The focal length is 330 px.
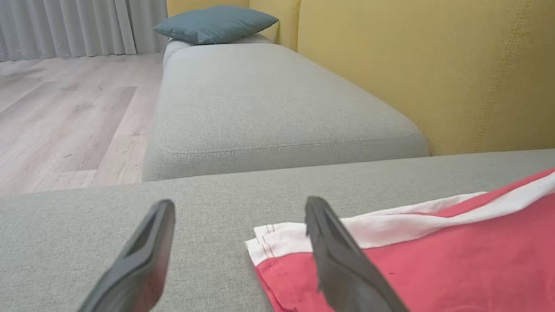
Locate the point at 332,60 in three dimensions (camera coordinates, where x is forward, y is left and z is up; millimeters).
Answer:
(1213, -188, 331)

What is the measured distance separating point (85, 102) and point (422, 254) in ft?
6.92

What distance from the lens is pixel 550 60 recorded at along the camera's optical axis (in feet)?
1.94

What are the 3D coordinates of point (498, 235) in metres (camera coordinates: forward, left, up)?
(0.266, -0.169, -0.061)

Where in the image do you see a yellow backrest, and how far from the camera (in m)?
(469, 36), 0.641 m

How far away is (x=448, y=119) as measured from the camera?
698 millimetres

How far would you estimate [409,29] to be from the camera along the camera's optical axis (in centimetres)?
80.3

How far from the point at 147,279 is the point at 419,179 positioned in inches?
15.82

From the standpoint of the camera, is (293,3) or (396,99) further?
(293,3)

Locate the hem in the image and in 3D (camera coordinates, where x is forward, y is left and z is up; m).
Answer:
(279, 239), at (0.272, -0.002, -0.069)

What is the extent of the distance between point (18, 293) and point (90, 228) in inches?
3.54

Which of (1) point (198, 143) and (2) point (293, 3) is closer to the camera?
(1) point (198, 143)

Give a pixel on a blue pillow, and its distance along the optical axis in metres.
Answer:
[215,22], 1.594 metres

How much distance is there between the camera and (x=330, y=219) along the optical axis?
9.3 cm

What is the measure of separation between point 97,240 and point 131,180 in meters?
0.87

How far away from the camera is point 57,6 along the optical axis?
9.947 feet

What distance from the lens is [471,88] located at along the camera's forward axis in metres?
0.65

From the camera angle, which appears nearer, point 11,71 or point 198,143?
point 198,143

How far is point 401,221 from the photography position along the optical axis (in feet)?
0.92

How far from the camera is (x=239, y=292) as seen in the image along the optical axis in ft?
0.80
